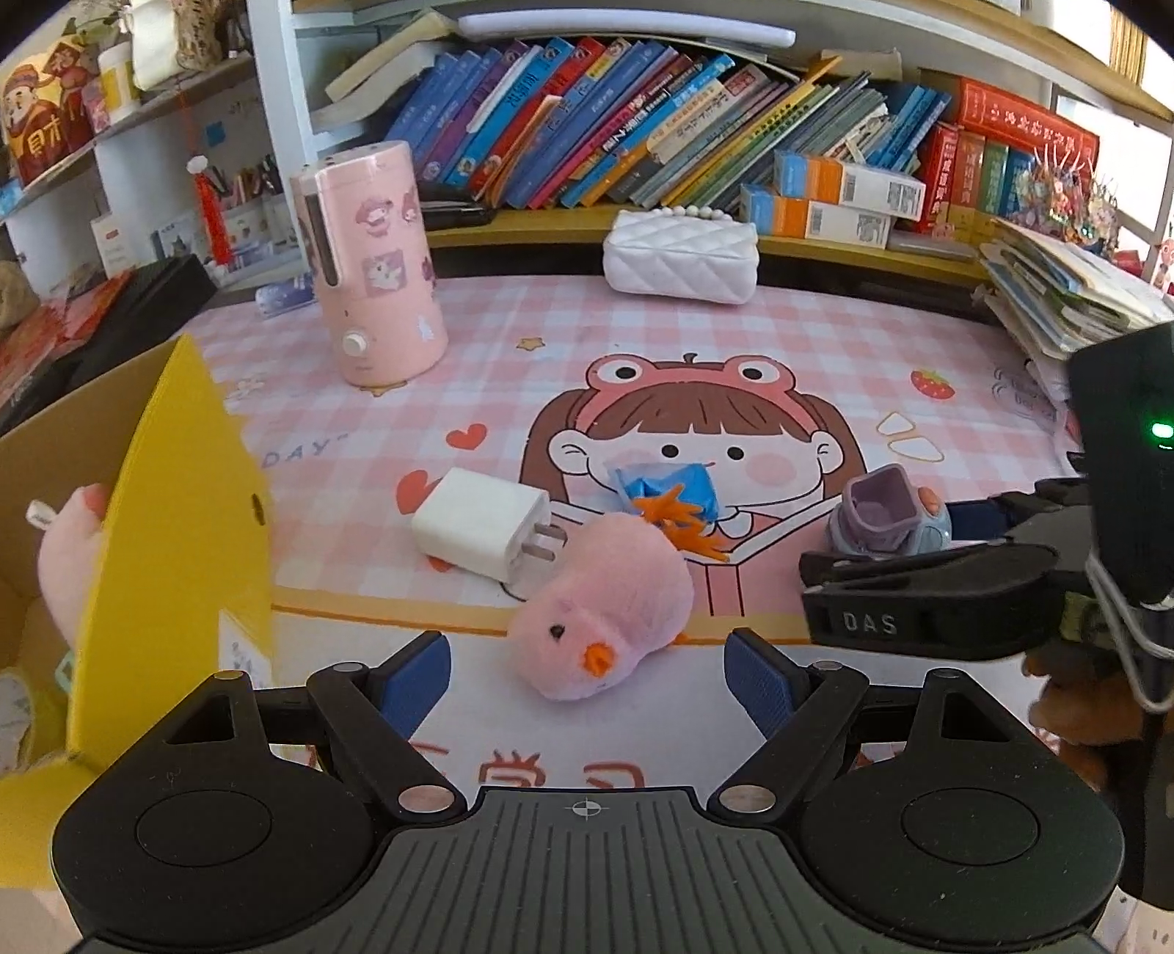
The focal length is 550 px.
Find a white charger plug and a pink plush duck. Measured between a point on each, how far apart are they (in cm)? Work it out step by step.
White charger plug: at (481, 530), depth ≈ 22.7 cm
Pink plush duck: at (606, 621), depth ≈ 17.8 cm
Difference across the image ≈ 5.8 cm
Depth difference = 22.7 − 17.8 = 4.9 cm
Distance = √(difference across the image² + depth difference²) = √(5.8² + 4.9²) = 7.6 cm
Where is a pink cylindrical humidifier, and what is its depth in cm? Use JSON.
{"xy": [371, 261], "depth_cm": 28.9}
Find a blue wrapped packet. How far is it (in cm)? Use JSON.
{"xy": [663, 484], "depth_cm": 24.3}
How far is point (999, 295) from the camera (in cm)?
36.2
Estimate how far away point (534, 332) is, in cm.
39.0
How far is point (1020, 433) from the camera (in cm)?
30.0
